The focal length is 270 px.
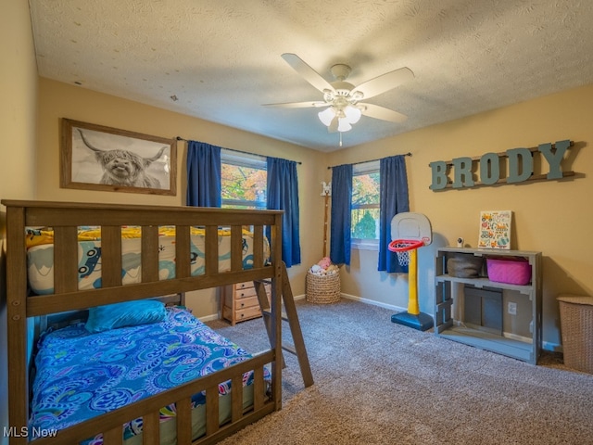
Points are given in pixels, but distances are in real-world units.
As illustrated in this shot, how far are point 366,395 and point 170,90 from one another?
303 centimetres

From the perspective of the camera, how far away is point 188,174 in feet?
10.2

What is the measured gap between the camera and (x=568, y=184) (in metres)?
2.48

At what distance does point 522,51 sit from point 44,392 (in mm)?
3542

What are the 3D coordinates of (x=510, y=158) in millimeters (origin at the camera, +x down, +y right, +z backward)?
(-640, 2164, -2746)

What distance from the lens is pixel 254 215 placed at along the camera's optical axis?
1.66m

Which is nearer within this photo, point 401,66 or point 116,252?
point 116,252

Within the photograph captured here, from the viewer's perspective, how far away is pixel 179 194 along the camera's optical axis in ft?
10.2

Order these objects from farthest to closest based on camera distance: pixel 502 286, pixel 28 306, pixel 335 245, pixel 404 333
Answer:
pixel 335 245 → pixel 404 333 → pixel 502 286 → pixel 28 306

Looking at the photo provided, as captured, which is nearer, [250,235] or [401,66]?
[250,235]

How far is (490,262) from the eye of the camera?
2.60m

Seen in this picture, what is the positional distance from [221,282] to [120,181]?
6.34 feet

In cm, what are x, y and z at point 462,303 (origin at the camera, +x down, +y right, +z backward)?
(93, 191, -312)

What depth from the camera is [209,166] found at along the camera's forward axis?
3238 millimetres

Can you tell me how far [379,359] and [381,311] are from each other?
139 centimetres

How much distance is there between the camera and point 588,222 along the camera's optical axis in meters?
2.38

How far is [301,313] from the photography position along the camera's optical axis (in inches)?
143

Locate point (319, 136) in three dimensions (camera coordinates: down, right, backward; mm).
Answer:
(-1201, 318, -3814)

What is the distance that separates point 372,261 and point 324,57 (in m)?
2.89

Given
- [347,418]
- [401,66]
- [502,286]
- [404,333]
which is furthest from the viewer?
[404,333]

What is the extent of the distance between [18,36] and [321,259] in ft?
13.3

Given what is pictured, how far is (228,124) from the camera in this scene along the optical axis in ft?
11.3

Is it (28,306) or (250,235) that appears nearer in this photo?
(28,306)
